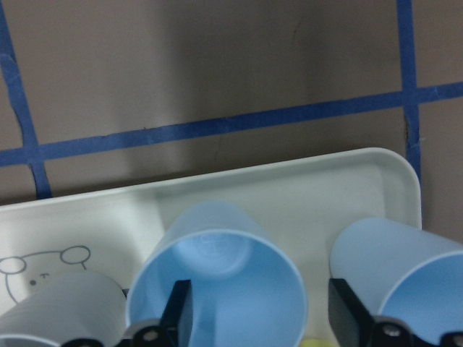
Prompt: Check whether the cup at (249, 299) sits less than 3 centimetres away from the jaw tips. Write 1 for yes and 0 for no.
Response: 0

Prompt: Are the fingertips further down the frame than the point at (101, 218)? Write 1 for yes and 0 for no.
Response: 1

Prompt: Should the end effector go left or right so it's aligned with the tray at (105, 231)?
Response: left

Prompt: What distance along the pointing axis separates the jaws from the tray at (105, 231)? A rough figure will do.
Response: 0.07 metres

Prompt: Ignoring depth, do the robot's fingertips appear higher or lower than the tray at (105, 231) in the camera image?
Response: lower

